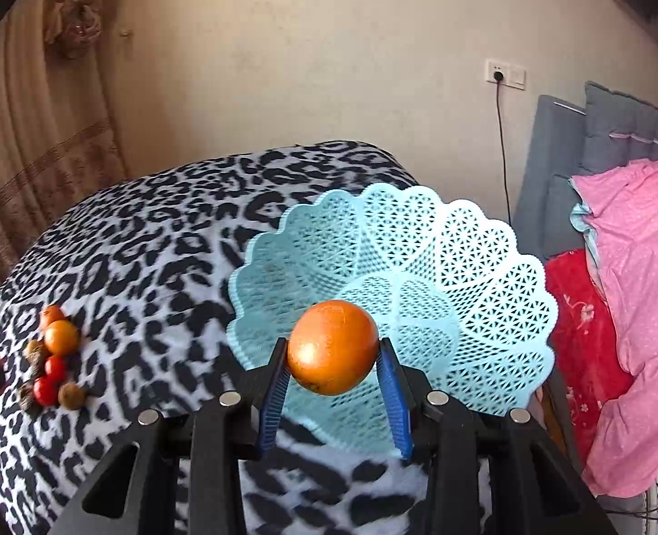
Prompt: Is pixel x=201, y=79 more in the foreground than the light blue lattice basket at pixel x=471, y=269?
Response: No

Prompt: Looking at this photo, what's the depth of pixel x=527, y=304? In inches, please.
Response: Around 6.4 inches

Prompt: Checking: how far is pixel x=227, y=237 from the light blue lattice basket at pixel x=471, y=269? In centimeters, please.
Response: Around 24.9 centimeters

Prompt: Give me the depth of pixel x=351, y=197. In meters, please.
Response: Around 0.245 meters

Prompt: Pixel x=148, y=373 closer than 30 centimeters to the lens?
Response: Yes

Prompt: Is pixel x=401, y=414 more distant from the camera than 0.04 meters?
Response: Yes

